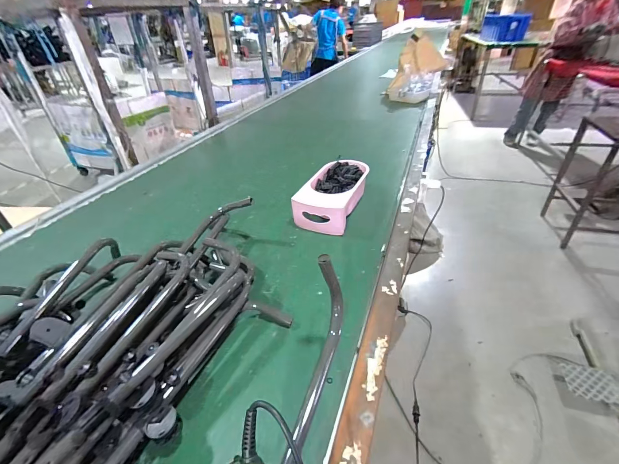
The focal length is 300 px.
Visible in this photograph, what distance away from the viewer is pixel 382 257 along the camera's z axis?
705mm

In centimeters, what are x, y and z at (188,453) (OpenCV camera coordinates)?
(-16.9, 30.8, 41.6)

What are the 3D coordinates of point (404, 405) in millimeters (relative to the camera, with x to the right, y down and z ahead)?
(388, 710, 1220)

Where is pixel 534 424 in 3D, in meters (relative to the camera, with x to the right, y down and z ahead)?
(0.883, 0.756, 1.175)

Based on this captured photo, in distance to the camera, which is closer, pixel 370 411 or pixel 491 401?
pixel 370 411

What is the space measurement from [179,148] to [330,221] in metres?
1.010

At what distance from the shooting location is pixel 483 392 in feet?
4.253

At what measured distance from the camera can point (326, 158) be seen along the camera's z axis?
123.5cm

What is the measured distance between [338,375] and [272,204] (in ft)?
1.987

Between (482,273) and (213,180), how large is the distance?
158.0 cm

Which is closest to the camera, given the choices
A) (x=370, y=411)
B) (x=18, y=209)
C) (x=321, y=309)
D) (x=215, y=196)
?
(x=370, y=411)

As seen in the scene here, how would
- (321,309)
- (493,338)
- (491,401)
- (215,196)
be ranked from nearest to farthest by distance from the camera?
(321,309) → (215,196) → (491,401) → (493,338)

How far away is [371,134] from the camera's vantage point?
56.32 inches

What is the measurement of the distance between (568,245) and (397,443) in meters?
1.874

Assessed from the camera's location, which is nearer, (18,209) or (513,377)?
(513,377)

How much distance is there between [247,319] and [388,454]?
3.102 feet

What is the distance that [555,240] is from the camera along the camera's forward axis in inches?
83.28

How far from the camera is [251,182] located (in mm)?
1122

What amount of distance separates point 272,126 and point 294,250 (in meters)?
1.094

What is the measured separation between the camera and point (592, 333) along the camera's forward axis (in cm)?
142.1

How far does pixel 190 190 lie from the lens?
1.066 m

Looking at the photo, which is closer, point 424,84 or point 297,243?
point 297,243

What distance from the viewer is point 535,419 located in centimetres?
118.4
